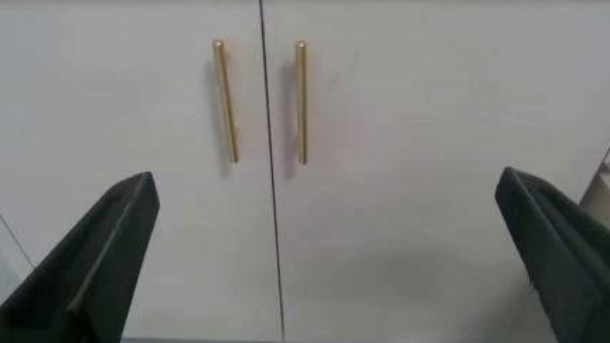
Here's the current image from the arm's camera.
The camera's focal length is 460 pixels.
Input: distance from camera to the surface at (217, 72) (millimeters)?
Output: About 461 mm.
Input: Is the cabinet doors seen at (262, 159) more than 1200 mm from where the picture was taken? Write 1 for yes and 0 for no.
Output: 0
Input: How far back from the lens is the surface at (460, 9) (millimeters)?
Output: Maybe 443 mm.
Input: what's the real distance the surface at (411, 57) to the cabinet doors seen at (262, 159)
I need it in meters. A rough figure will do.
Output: Approximately 0.20 m.
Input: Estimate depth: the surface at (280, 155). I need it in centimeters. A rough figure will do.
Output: The surface at (280, 155) sits about 56 cm away.
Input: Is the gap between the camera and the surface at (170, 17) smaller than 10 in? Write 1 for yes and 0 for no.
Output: 0
